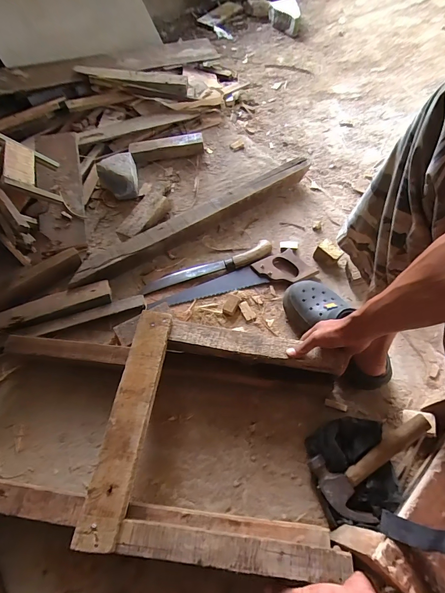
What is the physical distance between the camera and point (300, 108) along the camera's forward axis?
129.0 centimetres

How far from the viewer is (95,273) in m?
0.779

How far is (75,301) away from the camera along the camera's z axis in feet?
2.476

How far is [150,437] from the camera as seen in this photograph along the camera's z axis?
25.23 inches

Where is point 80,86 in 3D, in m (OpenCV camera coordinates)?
(-0.471, -0.693, 1.077)

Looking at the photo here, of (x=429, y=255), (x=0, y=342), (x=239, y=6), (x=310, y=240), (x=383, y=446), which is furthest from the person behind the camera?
(x=239, y=6)

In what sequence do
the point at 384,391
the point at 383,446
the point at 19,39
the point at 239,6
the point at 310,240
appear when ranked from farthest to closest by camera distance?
the point at 239,6, the point at 19,39, the point at 310,240, the point at 384,391, the point at 383,446

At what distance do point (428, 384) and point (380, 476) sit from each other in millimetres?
237

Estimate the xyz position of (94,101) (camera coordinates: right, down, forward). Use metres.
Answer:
(-0.424, -0.647, 1.079)

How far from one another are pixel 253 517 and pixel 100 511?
0.263 metres

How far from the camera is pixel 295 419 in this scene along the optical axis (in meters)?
0.645

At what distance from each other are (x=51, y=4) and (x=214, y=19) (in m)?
0.790

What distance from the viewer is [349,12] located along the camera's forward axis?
6.220ft

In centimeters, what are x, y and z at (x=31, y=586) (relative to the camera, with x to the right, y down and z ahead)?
(-31.0, 47.2, 53.0)

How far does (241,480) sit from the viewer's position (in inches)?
23.54

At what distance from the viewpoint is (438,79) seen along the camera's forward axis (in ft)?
4.632

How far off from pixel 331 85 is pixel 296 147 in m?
0.496

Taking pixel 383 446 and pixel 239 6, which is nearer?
pixel 383 446

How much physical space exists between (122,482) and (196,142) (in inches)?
36.53

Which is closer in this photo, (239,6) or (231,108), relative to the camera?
(231,108)

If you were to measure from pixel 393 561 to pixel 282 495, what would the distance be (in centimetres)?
24.5

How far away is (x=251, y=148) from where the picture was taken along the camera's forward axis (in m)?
1.091

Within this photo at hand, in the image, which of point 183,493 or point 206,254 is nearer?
point 183,493
